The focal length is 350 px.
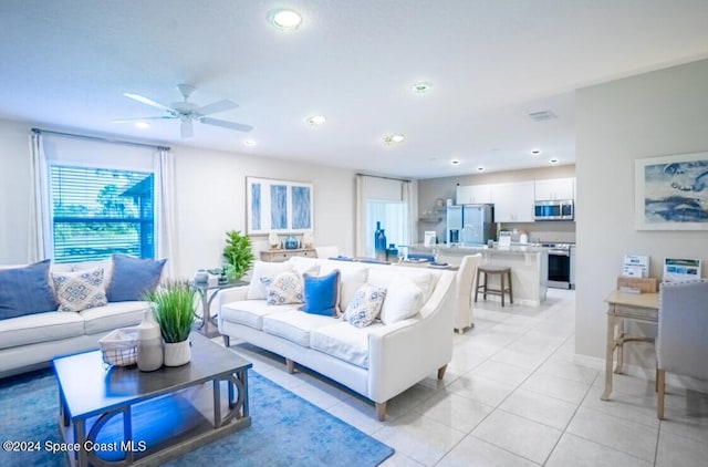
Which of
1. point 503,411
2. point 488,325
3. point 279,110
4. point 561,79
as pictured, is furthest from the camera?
point 488,325

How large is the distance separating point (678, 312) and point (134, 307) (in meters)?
4.61

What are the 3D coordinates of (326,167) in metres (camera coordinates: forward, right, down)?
(7.52, -0.58, -1.40)

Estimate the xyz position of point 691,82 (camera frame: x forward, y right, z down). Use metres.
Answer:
(2.71, 2.59, -1.16)

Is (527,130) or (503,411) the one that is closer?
(503,411)

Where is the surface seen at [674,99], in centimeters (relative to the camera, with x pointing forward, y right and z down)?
(278, 252, -106)

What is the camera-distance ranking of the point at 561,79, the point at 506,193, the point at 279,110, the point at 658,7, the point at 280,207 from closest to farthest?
the point at 658,7 → the point at 561,79 → the point at 279,110 → the point at 280,207 → the point at 506,193

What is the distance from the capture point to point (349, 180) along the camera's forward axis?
7926 mm

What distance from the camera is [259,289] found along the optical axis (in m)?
3.97

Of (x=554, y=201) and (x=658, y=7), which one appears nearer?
(x=658, y=7)

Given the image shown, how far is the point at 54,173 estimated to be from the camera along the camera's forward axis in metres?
4.41

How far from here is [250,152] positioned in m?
6.07

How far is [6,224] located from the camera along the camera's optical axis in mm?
4055

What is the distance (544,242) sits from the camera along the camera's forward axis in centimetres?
779

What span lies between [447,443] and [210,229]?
4777 millimetres

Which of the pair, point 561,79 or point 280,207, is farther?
point 280,207

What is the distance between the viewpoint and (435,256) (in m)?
6.30

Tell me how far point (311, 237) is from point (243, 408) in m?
4.67

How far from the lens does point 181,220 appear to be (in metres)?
5.39

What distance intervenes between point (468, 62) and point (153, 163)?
178 inches

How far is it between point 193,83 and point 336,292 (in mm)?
2241

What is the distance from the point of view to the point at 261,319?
3387 millimetres

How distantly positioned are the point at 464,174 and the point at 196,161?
244 inches
